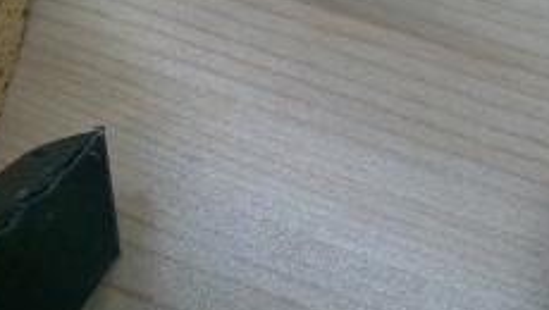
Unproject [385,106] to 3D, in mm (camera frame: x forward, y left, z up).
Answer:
(109, -24, 10)

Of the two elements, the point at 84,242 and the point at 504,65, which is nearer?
the point at 84,242

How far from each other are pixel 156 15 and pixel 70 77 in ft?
0.08

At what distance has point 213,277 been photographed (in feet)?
0.33

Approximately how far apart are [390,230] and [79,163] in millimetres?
56

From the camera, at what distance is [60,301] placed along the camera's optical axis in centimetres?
7.4

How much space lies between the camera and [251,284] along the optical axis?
0.10 meters

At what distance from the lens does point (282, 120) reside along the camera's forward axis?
10.9cm

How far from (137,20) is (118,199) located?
0.04m

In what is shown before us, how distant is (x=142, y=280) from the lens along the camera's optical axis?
100mm

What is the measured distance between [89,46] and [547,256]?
106 mm

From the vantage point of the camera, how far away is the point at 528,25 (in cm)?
11.3

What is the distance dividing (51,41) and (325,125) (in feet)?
0.22

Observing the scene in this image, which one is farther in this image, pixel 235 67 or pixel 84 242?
pixel 235 67

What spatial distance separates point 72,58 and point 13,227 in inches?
2.58

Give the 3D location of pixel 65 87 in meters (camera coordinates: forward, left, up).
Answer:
(0.117, 0.046, 0.015)

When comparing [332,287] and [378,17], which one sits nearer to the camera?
[332,287]

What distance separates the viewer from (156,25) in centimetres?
12.1

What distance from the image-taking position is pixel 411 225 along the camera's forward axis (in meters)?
0.10

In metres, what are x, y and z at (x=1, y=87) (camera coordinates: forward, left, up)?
(0.116, 0.059, 0.015)

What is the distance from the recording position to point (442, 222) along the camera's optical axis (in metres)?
0.10
